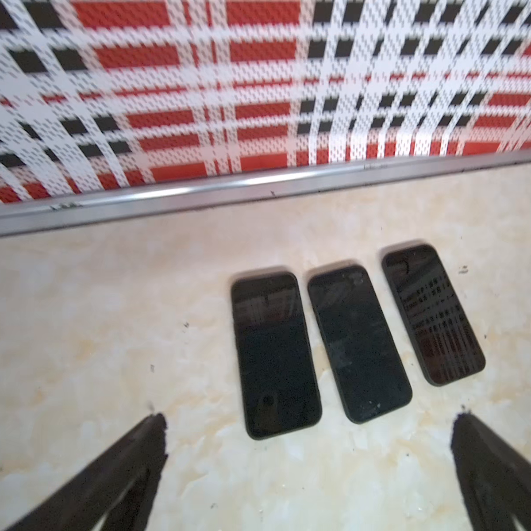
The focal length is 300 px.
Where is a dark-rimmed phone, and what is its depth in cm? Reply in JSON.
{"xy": [281, 393], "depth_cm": 28.9}
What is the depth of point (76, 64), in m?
0.265
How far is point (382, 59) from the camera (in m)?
0.341
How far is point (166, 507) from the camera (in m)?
0.251
